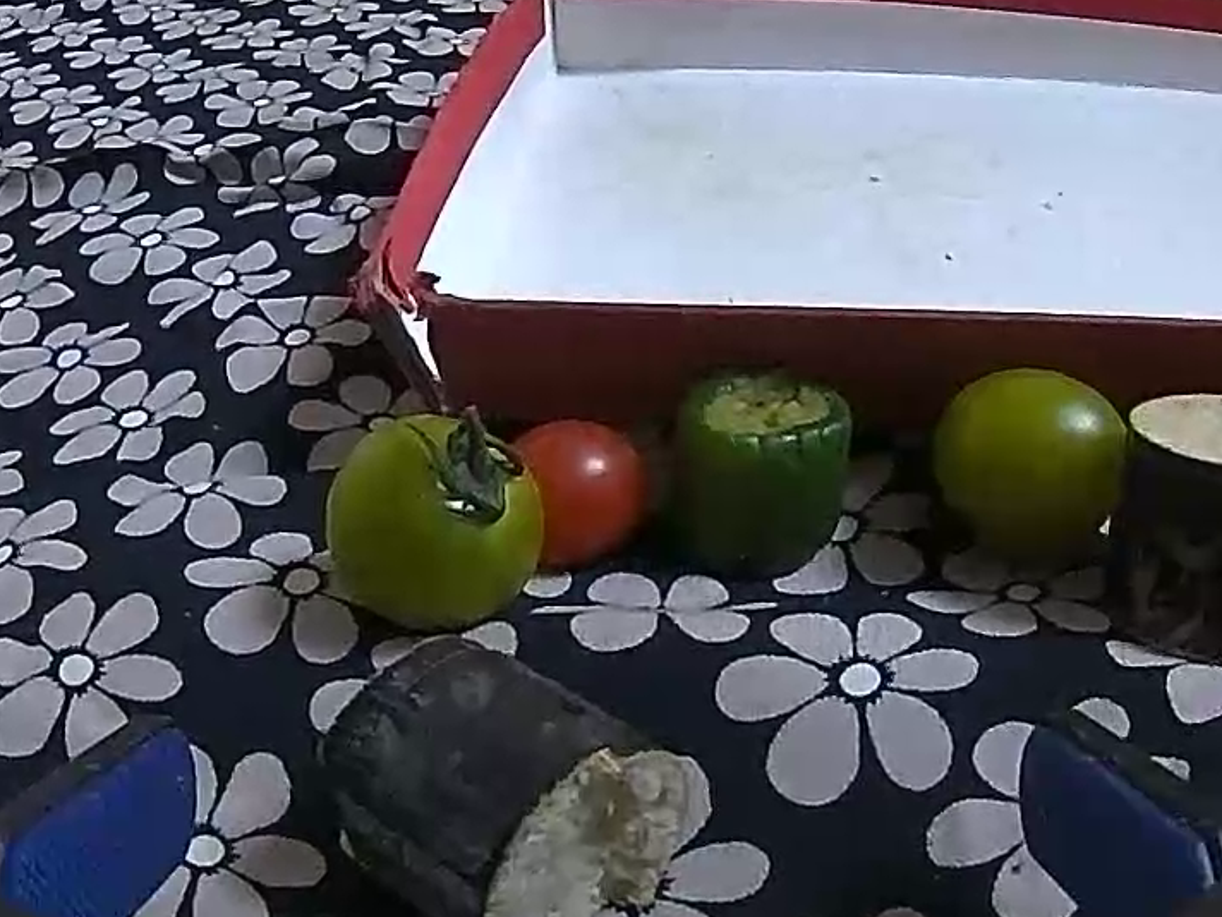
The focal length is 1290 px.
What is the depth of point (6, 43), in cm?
50.8
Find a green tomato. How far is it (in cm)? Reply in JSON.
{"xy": [436, 521], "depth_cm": 19.2}
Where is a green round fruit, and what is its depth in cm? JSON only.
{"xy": [1028, 450], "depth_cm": 20.8}
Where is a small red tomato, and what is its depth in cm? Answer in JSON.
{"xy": [589, 474], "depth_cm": 22.1}
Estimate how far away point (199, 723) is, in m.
0.19
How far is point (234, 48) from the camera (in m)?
0.47
